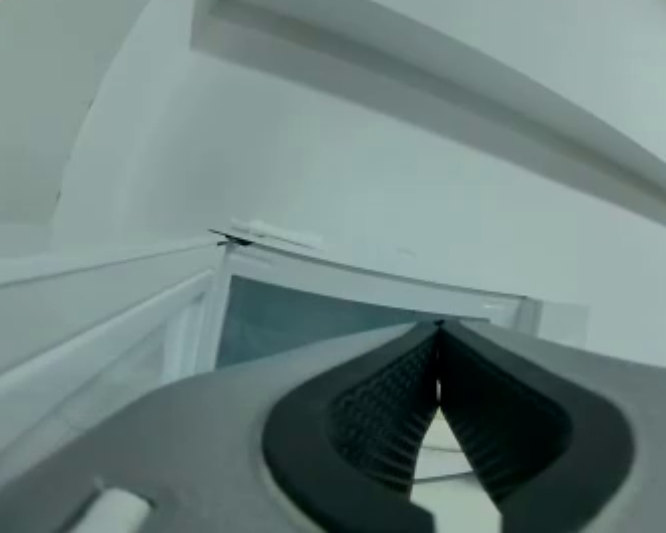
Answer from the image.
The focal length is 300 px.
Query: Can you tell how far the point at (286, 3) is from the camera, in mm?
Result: 519
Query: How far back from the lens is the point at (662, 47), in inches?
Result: 20
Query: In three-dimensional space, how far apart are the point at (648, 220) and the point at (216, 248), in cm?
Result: 135
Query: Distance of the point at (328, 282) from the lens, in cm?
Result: 30
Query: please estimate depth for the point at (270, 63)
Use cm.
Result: 59
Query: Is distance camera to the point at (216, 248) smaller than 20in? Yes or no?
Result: yes
